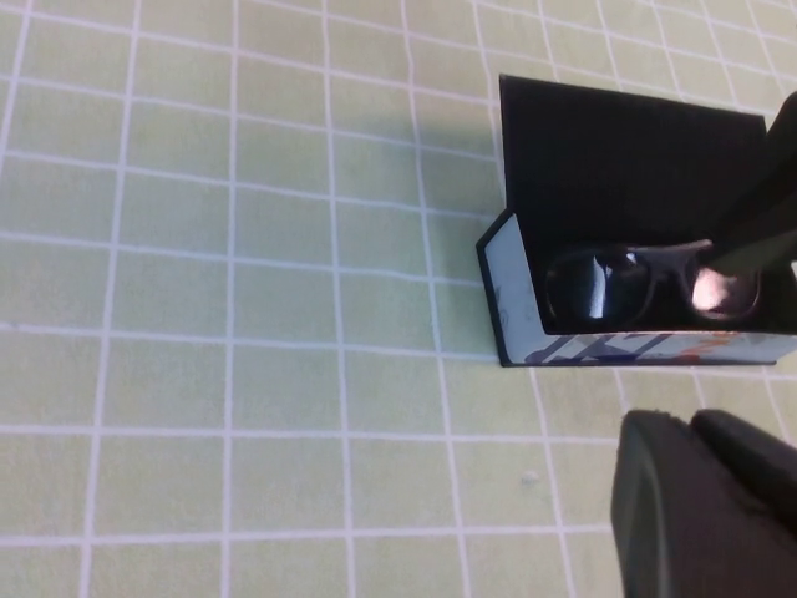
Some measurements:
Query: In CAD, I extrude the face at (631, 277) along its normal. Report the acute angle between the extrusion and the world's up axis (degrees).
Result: 6°
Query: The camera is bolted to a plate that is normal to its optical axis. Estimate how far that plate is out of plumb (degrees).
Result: 57°
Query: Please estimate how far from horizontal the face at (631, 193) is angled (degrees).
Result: 9°
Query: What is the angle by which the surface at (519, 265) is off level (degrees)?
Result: 83°
